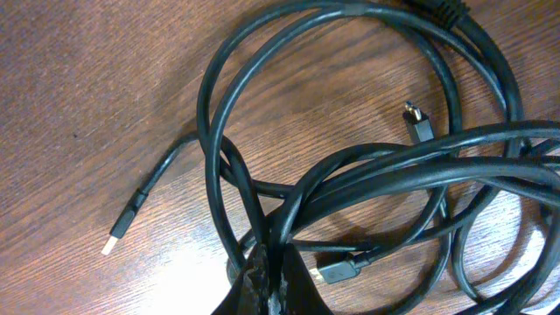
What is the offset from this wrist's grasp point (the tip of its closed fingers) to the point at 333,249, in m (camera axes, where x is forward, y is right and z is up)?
(0.067, 0.031, -0.019)

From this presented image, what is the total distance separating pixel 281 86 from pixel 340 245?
0.095 metres

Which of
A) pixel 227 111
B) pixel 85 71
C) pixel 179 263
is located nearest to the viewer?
pixel 227 111

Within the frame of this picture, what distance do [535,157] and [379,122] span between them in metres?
0.072

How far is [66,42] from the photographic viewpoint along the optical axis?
15.1cm

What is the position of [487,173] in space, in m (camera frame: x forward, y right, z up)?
(0.083, 0.061, -0.005)

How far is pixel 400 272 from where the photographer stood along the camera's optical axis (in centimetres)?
16.8

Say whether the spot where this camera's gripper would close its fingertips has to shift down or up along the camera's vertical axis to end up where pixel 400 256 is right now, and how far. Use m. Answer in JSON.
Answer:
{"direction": "down", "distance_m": 0.024}

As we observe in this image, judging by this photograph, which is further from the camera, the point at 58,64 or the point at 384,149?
the point at 58,64

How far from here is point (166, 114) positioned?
0.156 metres

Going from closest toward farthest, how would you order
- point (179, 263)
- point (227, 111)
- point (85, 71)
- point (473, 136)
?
1. point (473, 136)
2. point (227, 111)
3. point (85, 71)
4. point (179, 263)

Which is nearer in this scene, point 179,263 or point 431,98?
point 431,98

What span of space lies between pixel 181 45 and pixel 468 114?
0.487 feet

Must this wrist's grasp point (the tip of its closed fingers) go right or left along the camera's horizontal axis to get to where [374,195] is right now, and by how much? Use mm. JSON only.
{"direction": "right", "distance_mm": 30}

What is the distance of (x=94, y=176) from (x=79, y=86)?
0.053 metres

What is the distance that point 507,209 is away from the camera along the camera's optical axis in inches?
5.92

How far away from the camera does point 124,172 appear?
169mm

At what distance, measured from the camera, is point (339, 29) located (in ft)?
0.443

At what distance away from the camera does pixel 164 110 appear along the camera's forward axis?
15.6 centimetres

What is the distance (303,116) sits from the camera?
0.487 ft

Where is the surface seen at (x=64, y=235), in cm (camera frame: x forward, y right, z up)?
(18.7, -14.4, -5.2)

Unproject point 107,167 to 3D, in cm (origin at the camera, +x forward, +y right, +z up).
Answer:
(16.9, -10.4, -0.6)

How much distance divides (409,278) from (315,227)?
0.065m

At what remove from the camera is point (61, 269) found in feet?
0.640

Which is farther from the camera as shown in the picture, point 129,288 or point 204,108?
point 129,288

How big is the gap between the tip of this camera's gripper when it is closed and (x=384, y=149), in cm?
5.5

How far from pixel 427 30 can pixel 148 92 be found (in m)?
0.142
